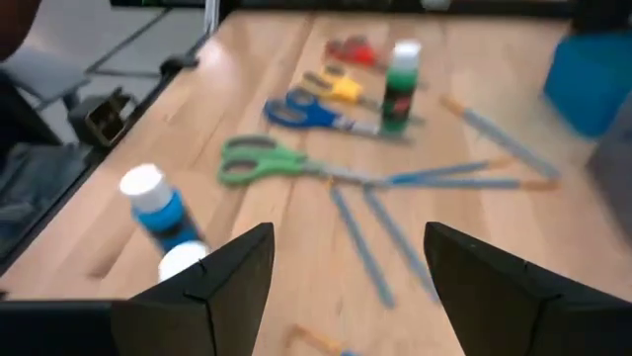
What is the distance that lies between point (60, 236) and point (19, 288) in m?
0.051

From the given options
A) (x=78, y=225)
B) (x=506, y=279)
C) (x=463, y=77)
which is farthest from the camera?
(x=463, y=77)

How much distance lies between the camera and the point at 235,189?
336 millimetres

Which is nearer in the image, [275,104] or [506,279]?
[506,279]

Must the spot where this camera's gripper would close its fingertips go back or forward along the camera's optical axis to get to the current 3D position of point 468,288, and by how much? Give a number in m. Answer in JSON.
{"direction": "back", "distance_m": 0.029}

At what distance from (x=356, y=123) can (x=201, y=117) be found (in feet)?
0.671

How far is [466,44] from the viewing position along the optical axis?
21.31 inches

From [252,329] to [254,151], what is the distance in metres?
0.291

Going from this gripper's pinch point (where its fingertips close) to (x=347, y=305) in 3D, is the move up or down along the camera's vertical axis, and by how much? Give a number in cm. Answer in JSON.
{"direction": "down", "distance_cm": 7.9}

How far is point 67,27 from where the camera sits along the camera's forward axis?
278.0 centimetres

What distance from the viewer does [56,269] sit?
10.97 inches

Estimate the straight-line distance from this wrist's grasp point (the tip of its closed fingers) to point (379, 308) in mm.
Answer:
165

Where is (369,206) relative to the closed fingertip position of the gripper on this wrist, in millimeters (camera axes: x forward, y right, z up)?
(206, 40, -6)

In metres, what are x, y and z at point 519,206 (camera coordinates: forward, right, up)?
(0.310, 0.197, -0.024)

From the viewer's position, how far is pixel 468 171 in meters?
0.343

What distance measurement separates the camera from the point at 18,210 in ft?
1.074

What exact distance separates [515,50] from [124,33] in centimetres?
306.7

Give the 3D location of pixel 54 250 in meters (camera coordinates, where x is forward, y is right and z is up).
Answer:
(0.292, -0.242, -0.064)

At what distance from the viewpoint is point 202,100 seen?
450mm

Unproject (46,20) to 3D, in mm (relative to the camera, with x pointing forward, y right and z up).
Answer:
(2876, -2452, 1452)

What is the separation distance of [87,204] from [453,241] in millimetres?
366

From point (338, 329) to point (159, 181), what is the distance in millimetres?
166

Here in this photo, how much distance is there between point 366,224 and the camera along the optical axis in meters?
0.301

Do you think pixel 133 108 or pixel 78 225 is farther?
pixel 133 108

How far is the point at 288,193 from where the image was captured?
0.330 metres

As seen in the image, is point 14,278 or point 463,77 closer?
point 14,278

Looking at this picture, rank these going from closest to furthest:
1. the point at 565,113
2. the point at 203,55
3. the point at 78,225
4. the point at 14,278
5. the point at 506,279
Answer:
the point at 506,279, the point at 14,278, the point at 78,225, the point at 565,113, the point at 203,55
